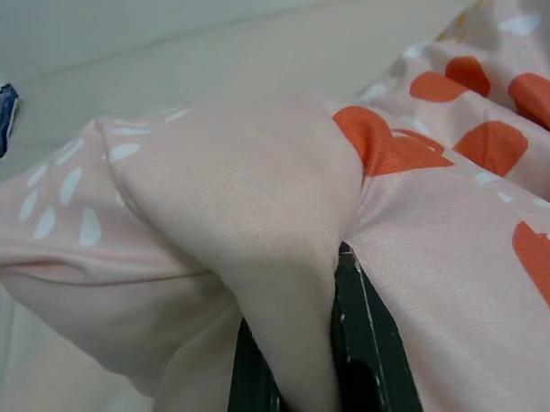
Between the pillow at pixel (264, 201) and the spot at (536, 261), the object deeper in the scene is the spot at (536, 261).
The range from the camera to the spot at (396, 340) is 6.7 cm.
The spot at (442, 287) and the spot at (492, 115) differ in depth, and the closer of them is the spot at (442, 287).
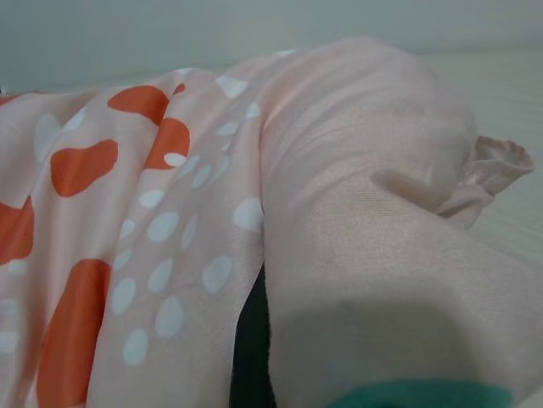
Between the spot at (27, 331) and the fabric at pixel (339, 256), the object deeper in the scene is the spot at (27, 331).
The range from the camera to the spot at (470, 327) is 6.5 cm.
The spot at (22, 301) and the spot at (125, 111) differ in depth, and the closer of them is the spot at (22, 301).
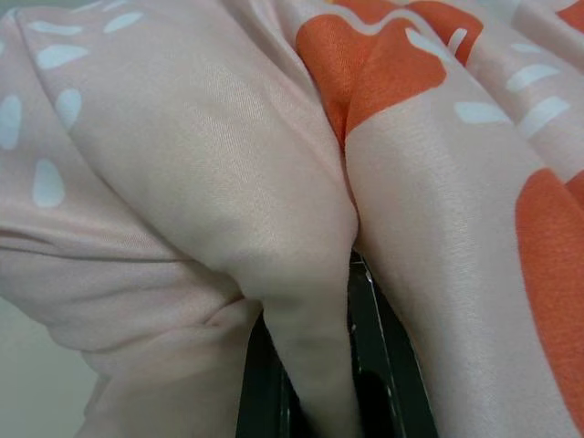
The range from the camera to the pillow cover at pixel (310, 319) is 6.4 cm.
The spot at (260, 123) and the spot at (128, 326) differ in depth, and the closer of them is the spot at (260, 123).
